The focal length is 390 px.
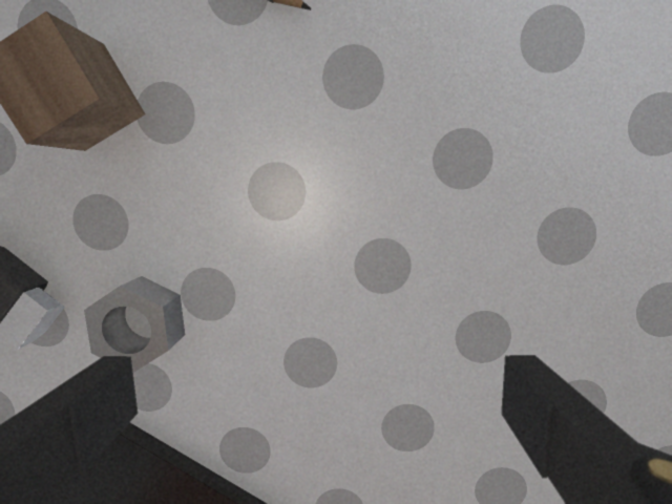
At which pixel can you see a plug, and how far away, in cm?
[23,301], 15.9 cm

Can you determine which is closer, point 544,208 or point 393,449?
point 544,208

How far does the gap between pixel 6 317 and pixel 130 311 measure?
4.6 centimetres

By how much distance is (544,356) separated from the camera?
0.172 m

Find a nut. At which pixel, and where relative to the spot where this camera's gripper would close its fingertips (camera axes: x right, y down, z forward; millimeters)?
[118,331], offset (-88, -2, 61)

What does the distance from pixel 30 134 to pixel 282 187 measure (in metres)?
0.087

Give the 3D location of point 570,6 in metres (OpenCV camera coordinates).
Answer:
(0.088, -0.092, 0.148)

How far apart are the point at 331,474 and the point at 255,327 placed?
3.15 inches

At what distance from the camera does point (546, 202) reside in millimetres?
161

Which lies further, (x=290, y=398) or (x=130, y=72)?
(x=290, y=398)

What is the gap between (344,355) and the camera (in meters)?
0.175

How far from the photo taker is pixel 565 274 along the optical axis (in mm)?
166

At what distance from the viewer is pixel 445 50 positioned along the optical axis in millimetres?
152

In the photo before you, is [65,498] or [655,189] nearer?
[655,189]

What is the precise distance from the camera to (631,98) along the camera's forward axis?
0.501 feet

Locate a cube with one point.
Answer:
(63,86)

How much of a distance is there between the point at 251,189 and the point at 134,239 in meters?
0.056

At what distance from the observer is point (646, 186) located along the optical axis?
15.8 cm

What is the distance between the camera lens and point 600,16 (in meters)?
0.148

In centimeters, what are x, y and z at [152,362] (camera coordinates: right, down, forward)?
(-8.3, 5.0, 17.8)
